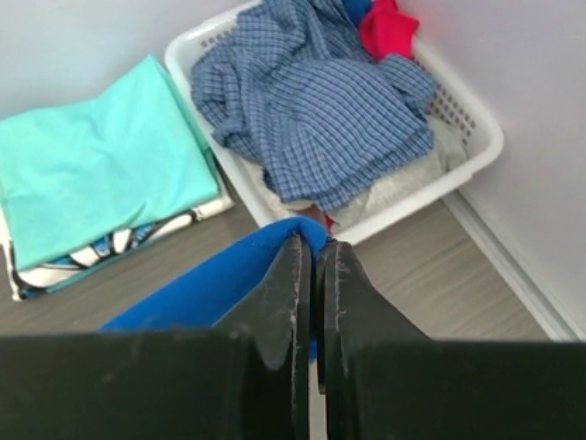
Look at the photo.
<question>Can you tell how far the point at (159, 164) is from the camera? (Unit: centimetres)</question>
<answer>Depth: 64.2 cm.</answer>
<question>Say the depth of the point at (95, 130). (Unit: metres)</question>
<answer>Roughly 0.677 m from the viewpoint.</answer>
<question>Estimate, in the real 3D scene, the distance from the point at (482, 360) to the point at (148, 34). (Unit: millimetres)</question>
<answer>Looks like 717 mm.</answer>
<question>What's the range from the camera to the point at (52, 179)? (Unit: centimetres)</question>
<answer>Approximately 65.0 cm.</answer>
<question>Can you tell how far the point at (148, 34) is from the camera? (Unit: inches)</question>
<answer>The point at (148, 34) sits about 26.9 in away.</answer>
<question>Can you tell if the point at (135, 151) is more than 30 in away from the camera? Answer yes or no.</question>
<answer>No</answer>
